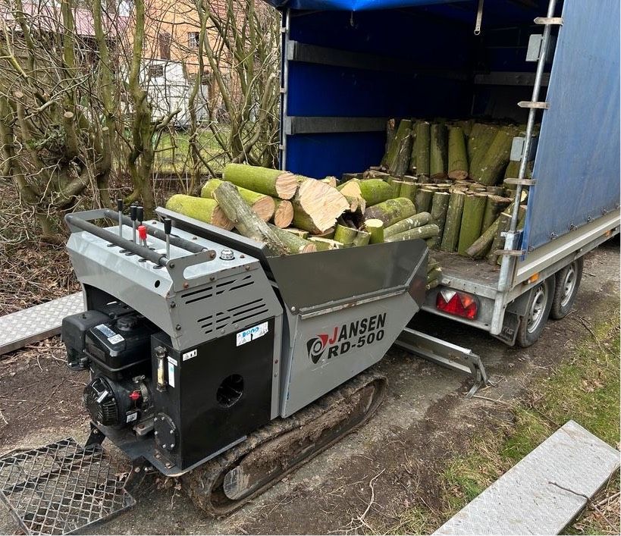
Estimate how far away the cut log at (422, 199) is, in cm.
468.4
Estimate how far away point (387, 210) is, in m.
3.885
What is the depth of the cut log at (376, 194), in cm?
400.0
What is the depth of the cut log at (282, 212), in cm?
328.1
